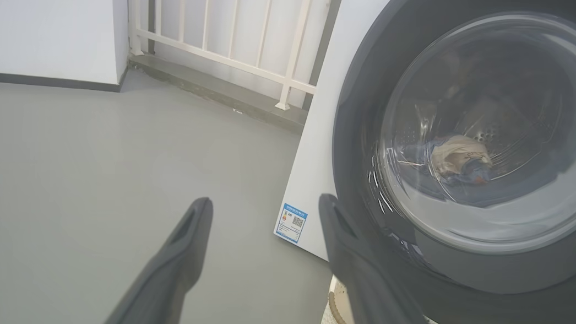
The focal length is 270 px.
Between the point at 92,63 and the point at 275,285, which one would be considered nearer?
the point at 275,285

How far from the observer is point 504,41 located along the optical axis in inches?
16.87

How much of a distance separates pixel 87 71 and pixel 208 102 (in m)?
0.67

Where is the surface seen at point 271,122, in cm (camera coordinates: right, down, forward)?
(-9.1, -22.2, 153.7)

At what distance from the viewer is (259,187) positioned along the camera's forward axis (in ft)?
3.23

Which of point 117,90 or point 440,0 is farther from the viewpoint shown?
point 117,90

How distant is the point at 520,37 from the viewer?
0.42 m

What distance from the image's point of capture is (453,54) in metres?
0.47

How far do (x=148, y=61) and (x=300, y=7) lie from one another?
1.12 metres

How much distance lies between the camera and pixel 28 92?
1181 mm

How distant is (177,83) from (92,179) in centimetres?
108.3

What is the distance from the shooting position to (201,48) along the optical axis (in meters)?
1.63

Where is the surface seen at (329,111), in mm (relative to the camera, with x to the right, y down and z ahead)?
(86, -106, 572)

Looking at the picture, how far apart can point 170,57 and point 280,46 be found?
2.784ft

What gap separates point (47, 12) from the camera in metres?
1.21

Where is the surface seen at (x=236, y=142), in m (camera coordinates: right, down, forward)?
(-0.239, -0.087, 1.247)

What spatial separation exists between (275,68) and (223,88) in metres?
0.36

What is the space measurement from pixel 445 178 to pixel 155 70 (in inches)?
70.75

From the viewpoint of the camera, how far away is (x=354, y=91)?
505 mm

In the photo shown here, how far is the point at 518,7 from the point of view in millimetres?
389

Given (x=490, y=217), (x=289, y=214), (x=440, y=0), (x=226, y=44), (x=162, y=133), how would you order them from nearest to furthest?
1. (x=440, y=0)
2. (x=490, y=217)
3. (x=289, y=214)
4. (x=162, y=133)
5. (x=226, y=44)

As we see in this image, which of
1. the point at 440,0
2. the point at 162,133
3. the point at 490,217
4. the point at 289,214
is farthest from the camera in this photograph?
the point at 162,133
